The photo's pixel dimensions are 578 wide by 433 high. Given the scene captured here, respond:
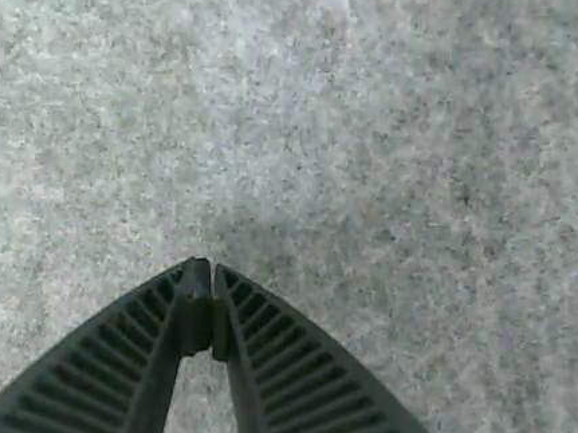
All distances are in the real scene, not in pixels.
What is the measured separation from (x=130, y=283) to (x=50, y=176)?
0.100 feet

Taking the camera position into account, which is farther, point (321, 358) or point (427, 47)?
point (427, 47)

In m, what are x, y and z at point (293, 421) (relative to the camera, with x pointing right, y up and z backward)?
(0.000, -0.028, -0.087)

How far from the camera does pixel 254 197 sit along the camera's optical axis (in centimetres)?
13.6

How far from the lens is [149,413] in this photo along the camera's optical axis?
0.09 meters

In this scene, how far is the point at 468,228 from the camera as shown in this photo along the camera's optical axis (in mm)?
137

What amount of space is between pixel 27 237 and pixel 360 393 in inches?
3.27

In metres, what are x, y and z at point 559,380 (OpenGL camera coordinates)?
(0.057, -0.034, -0.137)

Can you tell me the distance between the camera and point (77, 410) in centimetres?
8.6

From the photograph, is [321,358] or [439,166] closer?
[321,358]

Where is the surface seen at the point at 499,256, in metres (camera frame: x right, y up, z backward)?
(0.045, -0.008, -0.137)

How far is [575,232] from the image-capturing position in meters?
0.14

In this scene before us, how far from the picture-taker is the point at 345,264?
0.446 ft

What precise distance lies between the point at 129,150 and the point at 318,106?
0.144 ft

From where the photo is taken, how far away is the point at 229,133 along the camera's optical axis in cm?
13.5

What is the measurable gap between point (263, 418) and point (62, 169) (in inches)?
3.03

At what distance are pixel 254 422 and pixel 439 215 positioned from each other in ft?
0.22

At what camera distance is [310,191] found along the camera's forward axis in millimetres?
136

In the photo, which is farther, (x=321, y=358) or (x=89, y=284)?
(x=89, y=284)

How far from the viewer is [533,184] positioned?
5.42 inches

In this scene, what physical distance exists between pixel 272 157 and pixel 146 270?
1.48 inches
